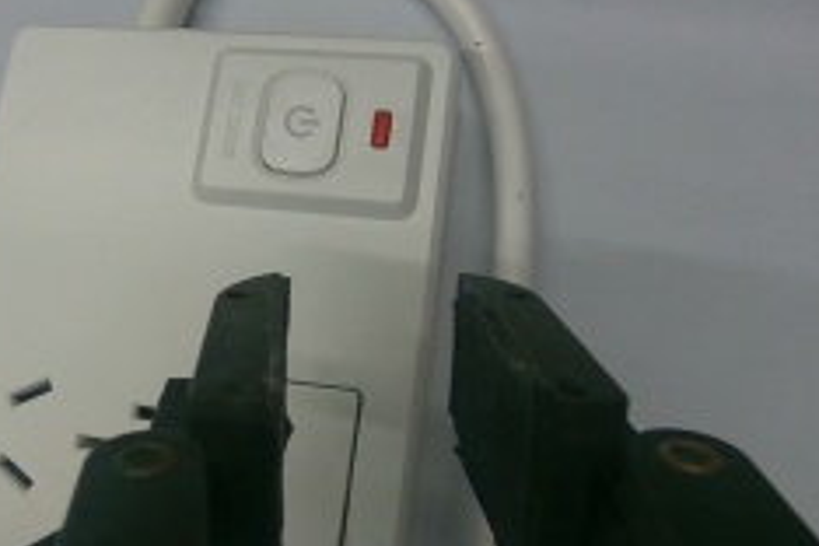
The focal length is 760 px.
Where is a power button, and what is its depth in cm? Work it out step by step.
Position in the image: (302, 96)
Endpoints: (297, 174), (305, 73)
Size in the image = sqrt((305 - 297)^2 + (174 - 73)^2) = 101 px
True size ≈ 1.8 cm
Distance from the camera = focal length * true size / size in the image = 760 * 1.8 / 101 = 13.5 cm
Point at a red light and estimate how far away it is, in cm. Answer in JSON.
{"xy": [383, 113], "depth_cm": 12.7}
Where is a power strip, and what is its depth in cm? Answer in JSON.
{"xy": [215, 159], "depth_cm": 13.1}
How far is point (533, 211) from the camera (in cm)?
13.9
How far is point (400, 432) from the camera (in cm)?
11.7
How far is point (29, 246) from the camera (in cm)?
13.6
